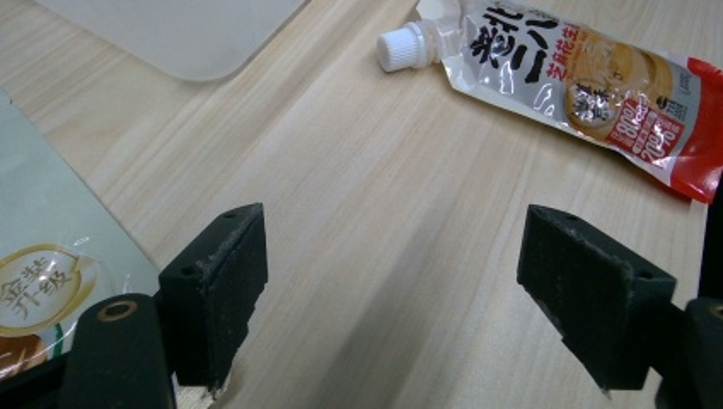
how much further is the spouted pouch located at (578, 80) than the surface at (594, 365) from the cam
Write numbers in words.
Ten centimetres.
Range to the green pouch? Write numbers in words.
Twelve centimetres.
